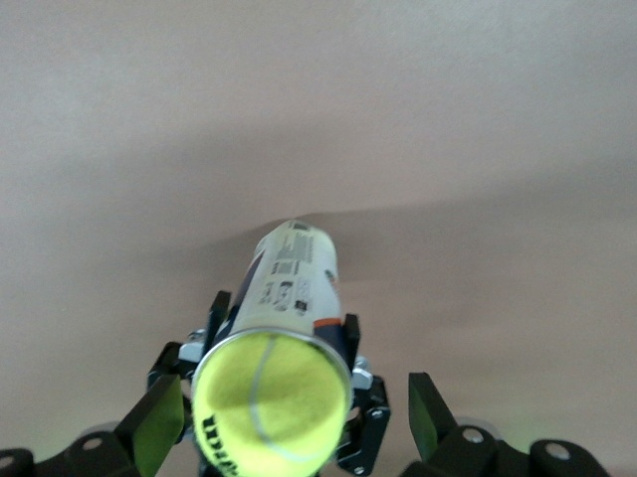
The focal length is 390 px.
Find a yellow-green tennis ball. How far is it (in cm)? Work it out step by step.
Location: (271, 404)
Endpoints: (193, 404), (348, 404)
Apparent size = 348 − 193 = 155 px
True size ≈ 7.1 cm
Depth = focal length × true size / apparent size = 390 × 7.1 / 155 = 17.9 cm
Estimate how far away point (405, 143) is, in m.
0.33
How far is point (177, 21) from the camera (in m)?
0.30
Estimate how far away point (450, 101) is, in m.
0.31
